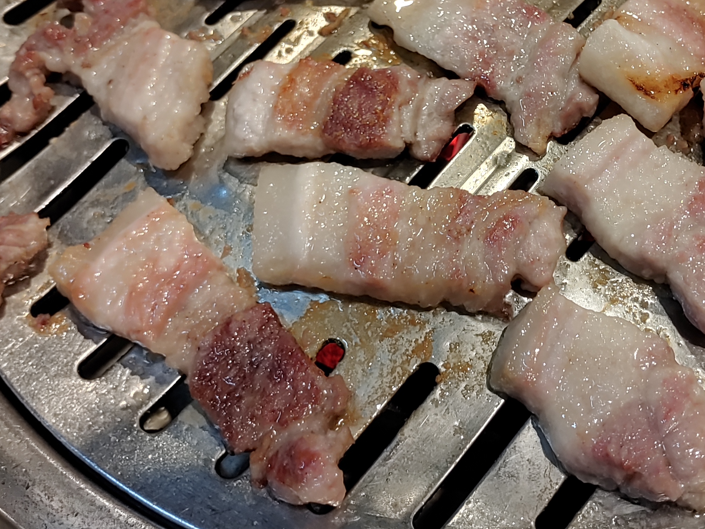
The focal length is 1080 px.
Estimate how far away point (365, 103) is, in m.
0.273
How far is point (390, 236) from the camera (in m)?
0.231
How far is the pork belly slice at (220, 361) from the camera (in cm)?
23.8
